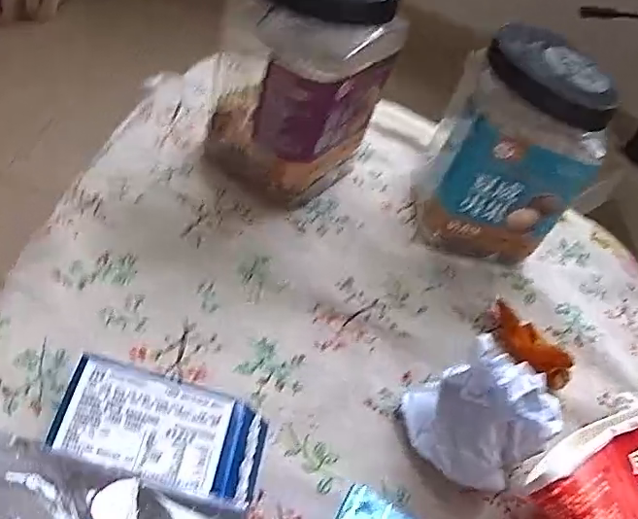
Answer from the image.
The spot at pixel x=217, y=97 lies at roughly 0.41 m from the camera.
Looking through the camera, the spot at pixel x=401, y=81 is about 1.13 m away.
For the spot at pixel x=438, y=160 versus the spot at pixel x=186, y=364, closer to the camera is the spot at pixel x=186, y=364.
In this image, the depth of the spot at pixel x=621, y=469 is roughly 0.30 m.
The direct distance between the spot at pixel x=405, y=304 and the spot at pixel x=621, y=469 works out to 0.17 m.
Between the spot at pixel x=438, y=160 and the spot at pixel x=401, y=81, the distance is 0.76 m.
